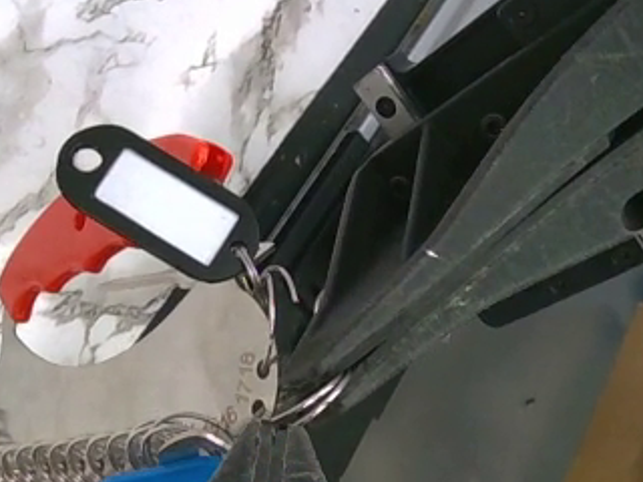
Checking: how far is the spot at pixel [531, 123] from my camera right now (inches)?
6.4 in
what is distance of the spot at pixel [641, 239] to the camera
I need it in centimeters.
19.2 cm
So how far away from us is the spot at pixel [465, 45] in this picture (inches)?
8.3 in
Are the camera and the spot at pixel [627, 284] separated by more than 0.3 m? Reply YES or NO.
YES
